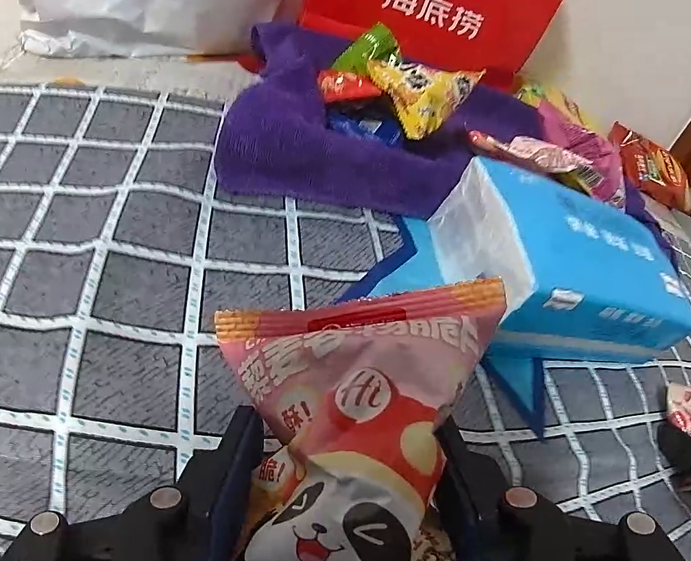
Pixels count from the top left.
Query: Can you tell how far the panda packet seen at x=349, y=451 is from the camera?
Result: Maybe 8.1 centimeters.
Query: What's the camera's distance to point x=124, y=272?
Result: Estimated at 15.6 centimeters.
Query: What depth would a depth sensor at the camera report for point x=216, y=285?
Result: Depth: 16.8 centimeters.
